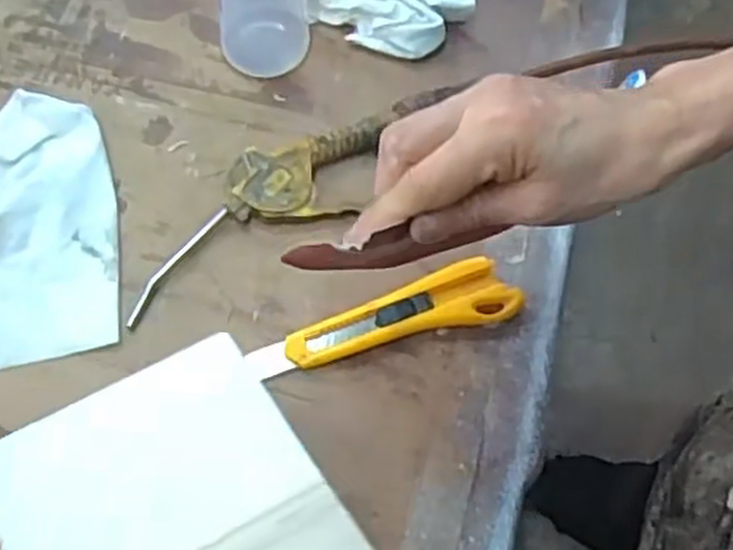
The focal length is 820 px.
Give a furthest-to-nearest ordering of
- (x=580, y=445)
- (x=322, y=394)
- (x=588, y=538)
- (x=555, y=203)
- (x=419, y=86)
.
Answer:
(x=580, y=445), (x=588, y=538), (x=419, y=86), (x=322, y=394), (x=555, y=203)

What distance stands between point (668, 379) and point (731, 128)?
1001 millimetres

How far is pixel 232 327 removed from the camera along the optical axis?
0.50 meters

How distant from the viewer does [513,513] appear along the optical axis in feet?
1.52

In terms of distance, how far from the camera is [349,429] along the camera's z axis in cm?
48.1

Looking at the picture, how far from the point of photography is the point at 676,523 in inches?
20.63

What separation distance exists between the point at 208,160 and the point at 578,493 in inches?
26.20

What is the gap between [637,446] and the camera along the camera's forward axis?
1.22m

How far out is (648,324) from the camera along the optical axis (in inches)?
49.58

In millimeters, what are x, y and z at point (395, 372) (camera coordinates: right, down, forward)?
(17, 60, 499)

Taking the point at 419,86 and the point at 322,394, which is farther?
the point at 419,86

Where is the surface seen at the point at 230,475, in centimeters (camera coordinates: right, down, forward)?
(-5.5, 8.1, 32.5)

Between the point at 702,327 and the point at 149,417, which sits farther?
the point at 702,327

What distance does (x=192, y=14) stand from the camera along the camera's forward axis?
1.992 feet

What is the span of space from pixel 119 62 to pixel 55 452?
1.177 ft

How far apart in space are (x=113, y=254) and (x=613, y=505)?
717 mm

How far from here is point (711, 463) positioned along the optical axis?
52.3cm

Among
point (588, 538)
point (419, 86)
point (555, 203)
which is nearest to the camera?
point (555, 203)

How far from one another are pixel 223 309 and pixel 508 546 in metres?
0.22

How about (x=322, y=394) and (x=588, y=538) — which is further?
(x=588, y=538)

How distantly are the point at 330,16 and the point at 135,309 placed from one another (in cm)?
25.7

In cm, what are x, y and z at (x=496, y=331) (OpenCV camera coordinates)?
(8.0, 3.5, 51.2)

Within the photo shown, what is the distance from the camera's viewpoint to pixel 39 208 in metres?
0.51
